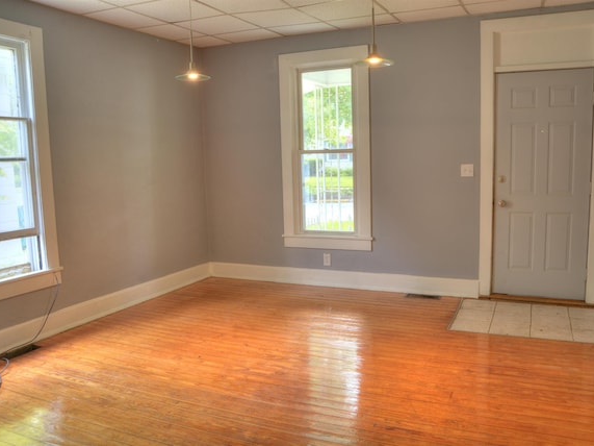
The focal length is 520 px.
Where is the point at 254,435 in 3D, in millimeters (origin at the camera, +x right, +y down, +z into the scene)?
(-215, 1070, 2632)

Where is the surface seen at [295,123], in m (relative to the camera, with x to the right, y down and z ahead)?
(-0.01, -1.04, 5.45)

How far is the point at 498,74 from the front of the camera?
4.58 metres

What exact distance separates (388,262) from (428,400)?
237cm

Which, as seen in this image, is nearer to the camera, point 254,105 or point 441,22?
point 441,22

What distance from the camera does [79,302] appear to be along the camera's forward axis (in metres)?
4.45

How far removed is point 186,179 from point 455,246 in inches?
114

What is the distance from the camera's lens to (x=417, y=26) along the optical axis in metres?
4.79

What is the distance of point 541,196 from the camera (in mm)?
4576

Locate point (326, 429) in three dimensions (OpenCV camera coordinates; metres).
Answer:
(0.15, 1.05, 2.64)

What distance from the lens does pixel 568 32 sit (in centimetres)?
434

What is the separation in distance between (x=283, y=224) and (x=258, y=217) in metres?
0.32

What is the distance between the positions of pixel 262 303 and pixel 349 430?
2.41 m

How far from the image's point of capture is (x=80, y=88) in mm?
4383

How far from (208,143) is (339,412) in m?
3.83

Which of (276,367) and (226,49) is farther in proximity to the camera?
(226,49)

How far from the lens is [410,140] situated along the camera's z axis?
496cm

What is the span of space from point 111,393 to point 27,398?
0.48 m

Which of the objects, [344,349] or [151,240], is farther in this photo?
[151,240]

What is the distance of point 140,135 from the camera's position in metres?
5.03

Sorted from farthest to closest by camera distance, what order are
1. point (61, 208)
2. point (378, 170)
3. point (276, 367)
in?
point (378, 170), point (61, 208), point (276, 367)

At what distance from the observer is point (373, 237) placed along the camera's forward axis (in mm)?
5217

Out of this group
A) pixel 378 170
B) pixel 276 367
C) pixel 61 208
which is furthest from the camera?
pixel 378 170
